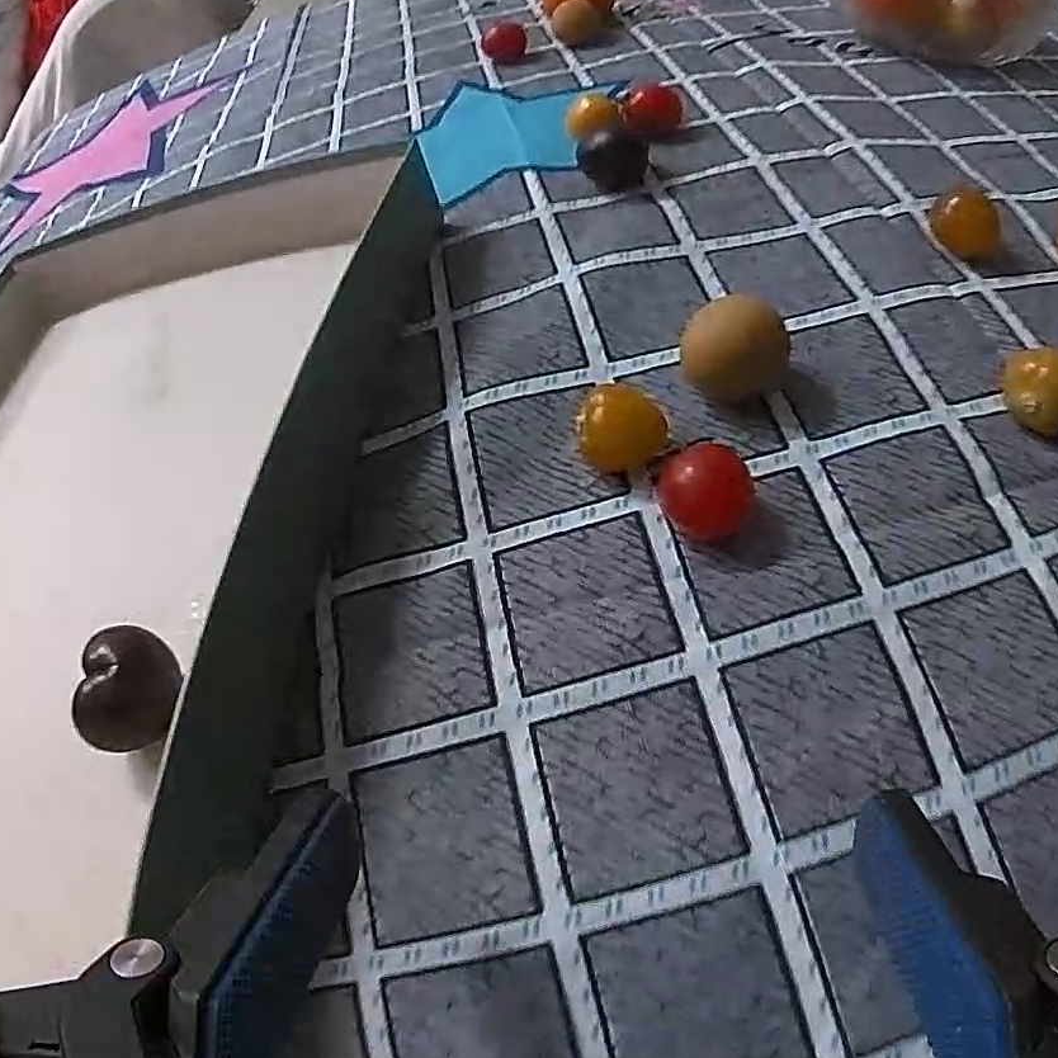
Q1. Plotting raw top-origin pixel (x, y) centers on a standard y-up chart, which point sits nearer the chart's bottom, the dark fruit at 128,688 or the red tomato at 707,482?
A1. the red tomato

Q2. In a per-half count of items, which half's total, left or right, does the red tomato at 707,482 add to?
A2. right

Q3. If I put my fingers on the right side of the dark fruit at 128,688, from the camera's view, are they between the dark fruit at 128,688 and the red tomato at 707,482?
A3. yes

